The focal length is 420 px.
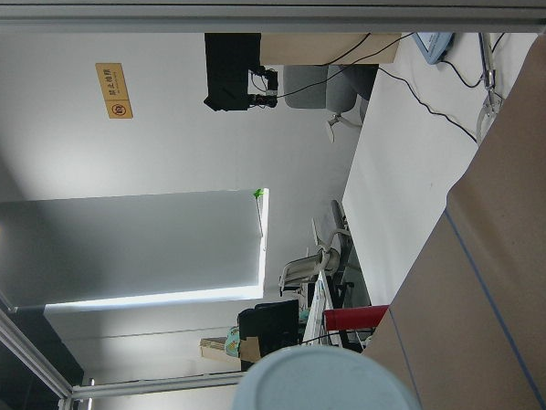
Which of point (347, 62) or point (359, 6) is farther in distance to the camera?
point (347, 62)

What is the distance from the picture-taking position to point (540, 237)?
566mm

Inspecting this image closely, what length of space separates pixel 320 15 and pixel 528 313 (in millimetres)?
495

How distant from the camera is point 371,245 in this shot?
4.943 ft

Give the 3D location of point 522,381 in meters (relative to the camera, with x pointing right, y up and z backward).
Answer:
(0.364, -0.257, -0.617)

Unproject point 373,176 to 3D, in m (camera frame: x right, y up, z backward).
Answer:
(0.346, 0.097, -1.450)

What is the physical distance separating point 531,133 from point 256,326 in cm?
179.9

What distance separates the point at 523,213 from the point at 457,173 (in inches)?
14.22

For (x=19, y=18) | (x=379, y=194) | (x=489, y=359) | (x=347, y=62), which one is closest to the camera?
(x=19, y=18)

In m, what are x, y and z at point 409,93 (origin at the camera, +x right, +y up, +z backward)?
(0.372, 0.304, -1.148)

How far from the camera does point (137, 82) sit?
2639mm

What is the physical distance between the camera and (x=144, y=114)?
2824 millimetres

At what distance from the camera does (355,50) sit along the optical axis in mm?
1192

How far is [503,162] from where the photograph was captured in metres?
0.63

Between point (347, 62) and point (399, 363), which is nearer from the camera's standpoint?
point (399, 363)

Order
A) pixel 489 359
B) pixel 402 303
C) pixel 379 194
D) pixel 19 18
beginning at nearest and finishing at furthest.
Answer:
pixel 19 18 < pixel 489 359 < pixel 402 303 < pixel 379 194

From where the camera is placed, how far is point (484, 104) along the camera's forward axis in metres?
0.81

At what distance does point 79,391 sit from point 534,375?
48.27 inches

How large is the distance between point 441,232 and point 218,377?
0.87 m

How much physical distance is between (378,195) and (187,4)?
1.10 meters

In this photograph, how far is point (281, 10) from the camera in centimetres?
44.5

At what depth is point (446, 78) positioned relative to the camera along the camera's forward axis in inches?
37.85

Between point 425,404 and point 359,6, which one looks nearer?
point 359,6
